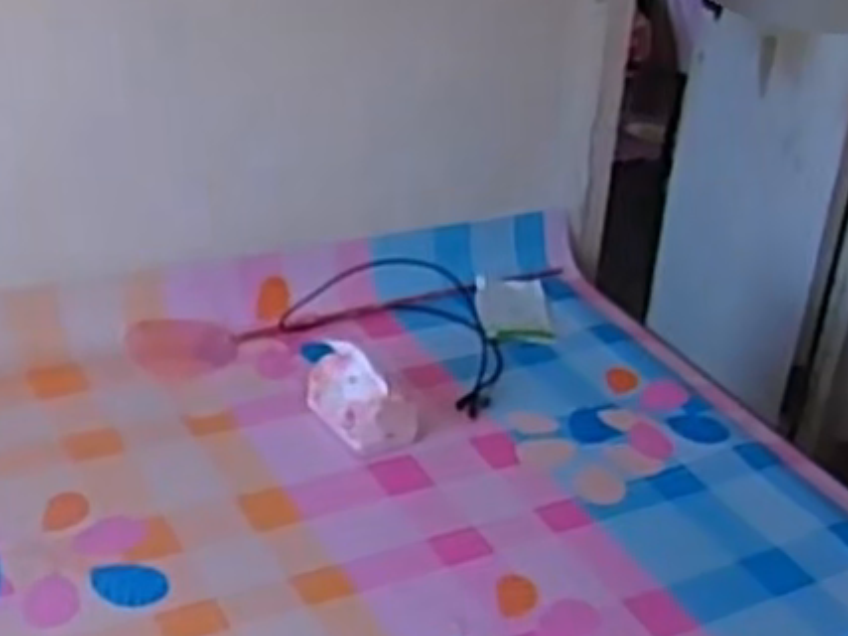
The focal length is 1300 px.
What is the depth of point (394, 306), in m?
1.87
